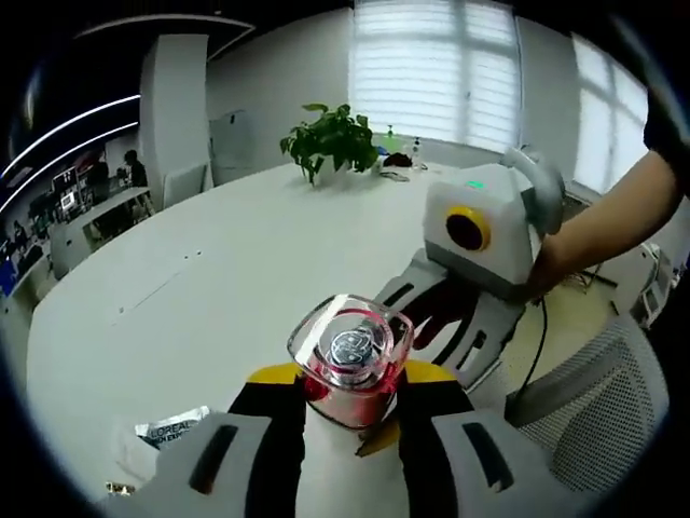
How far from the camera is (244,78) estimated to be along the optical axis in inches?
84.54

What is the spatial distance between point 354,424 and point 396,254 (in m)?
0.37

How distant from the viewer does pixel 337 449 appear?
154 millimetres

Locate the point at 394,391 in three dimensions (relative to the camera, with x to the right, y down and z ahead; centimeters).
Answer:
(1.9, 5.9, 8.8)

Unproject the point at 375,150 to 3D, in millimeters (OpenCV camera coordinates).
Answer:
(106, -448, 870)

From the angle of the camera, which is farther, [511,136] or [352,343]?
[511,136]

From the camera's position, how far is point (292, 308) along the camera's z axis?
314 mm

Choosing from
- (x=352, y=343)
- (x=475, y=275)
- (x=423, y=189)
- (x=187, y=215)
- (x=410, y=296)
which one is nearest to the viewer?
(x=352, y=343)

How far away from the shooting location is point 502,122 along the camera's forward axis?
1.49 metres

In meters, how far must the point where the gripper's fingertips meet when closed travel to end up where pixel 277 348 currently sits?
0.17

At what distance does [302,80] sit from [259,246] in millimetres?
2533

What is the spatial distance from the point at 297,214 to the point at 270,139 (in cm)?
249.6

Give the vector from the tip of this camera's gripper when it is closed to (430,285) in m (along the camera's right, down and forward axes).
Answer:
(0.057, -0.032, 0.021)

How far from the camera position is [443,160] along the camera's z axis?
191.8cm

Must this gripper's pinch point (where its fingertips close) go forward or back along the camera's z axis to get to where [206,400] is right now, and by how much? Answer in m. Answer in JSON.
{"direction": "forward", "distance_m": 0.054}

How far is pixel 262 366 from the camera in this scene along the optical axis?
0.754 feet

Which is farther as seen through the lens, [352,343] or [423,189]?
[423,189]

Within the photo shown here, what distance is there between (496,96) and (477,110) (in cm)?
27.6

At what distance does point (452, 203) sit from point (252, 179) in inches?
44.74

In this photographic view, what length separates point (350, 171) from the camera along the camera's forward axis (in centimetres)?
110.5

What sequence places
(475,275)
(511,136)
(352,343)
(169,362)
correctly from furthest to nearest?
1. (511,136)
2. (169,362)
3. (475,275)
4. (352,343)

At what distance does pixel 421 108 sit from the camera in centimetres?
177.0

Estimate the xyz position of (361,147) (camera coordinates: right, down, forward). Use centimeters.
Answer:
(4.4, -42.2, 79.5)

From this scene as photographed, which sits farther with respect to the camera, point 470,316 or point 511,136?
point 511,136

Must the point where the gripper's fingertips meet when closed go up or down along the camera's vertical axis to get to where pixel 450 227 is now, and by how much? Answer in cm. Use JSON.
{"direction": "up", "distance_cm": 6.8}

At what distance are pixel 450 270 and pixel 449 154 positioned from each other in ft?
7.14

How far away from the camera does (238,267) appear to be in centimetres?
39.8
